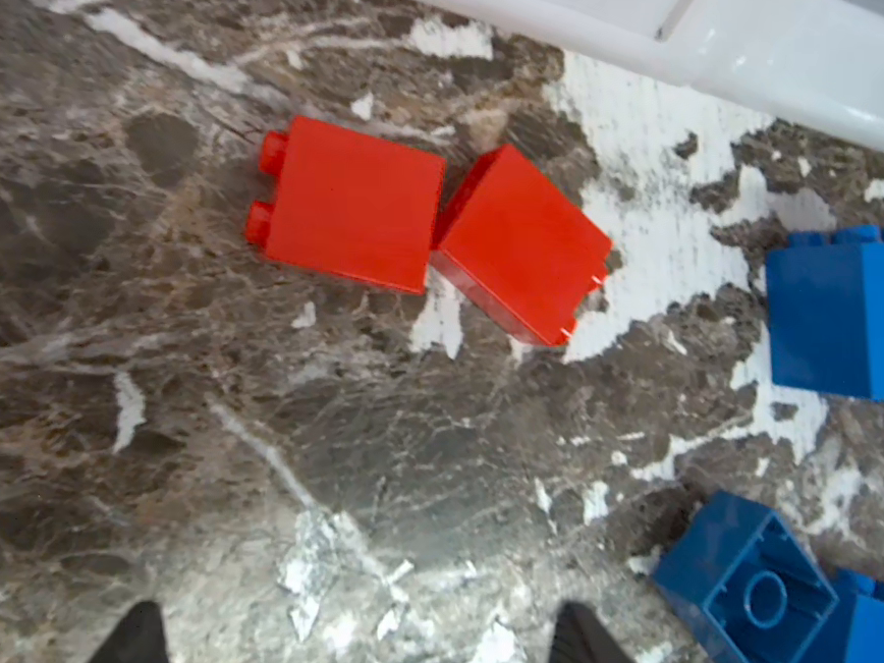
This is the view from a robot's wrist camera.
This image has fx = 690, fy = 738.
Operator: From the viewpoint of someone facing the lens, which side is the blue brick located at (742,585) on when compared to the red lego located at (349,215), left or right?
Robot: Left
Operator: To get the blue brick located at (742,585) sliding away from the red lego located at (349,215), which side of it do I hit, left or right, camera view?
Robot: Left
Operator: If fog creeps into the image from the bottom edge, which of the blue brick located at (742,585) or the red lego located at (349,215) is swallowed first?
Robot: The blue brick
